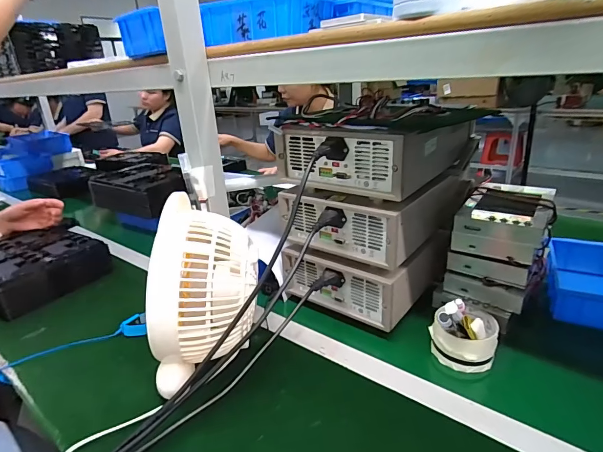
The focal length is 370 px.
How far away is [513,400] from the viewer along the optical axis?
645 mm

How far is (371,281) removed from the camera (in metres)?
0.584

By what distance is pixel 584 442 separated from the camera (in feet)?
1.776

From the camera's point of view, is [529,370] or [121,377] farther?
[529,370]

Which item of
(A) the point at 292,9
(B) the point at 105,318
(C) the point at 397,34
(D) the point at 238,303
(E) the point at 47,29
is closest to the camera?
(C) the point at 397,34

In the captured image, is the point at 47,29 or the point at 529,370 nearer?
the point at 529,370

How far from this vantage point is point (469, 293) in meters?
0.645

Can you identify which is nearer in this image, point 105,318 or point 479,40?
point 479,40

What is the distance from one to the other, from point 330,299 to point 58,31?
135.5cm

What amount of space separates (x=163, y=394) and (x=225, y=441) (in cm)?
10.3

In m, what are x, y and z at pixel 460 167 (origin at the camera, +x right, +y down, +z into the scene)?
(0.284, -0.105, 0.668)

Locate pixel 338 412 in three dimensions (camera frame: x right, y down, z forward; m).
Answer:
(0.047, 0.237, 0.473)

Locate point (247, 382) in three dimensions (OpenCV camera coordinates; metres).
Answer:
(-0.076, 0.218, 0.517)

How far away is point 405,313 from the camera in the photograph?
0.644 meters

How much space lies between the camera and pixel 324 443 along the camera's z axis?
1.422 feet

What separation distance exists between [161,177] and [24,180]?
102.8cm

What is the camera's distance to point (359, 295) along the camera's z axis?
2.007ft

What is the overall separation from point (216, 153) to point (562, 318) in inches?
25.32

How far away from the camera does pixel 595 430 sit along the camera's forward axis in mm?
522

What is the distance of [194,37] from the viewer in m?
0.537

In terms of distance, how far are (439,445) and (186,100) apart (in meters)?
0.562

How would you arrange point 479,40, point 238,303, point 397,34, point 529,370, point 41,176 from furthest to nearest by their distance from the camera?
point 41,176 → point 529,370 → point 238,303 → point 397,34 → point 479,40

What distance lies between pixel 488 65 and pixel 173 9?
41.5 centimetres
